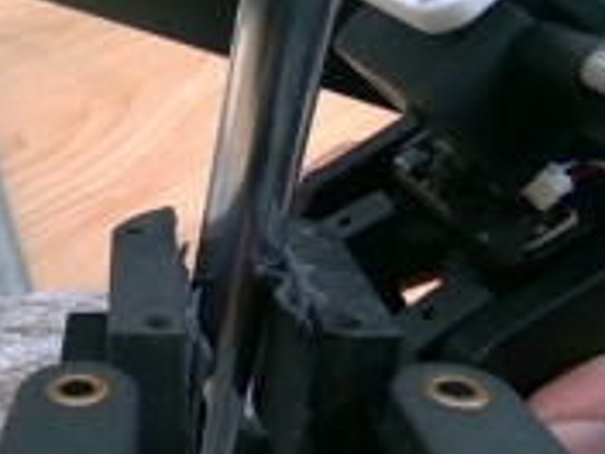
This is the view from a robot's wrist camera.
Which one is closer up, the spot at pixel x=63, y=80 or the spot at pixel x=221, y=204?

the spot at pixel x=221, y=204

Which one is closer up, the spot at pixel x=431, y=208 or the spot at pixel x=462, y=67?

the spot at pixel x=462, y=67

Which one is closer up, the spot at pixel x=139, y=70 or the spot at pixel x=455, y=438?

the spot at pixel x=455, y=438

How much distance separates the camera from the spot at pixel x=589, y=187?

0.146m

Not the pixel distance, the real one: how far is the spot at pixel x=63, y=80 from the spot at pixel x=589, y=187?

0.343m

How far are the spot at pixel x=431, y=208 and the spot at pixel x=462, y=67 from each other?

0.034m

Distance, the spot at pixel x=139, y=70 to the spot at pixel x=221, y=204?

0.393m

